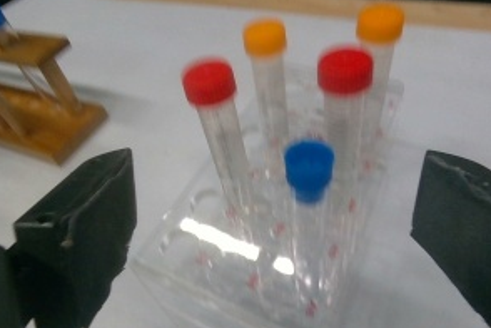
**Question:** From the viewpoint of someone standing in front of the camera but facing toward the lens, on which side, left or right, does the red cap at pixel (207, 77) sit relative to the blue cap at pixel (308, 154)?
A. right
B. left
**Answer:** A. right

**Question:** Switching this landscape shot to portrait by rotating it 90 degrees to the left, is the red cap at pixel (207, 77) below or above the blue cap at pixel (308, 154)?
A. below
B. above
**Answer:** A. below

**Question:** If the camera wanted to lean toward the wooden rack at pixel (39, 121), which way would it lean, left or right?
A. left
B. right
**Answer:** A. left

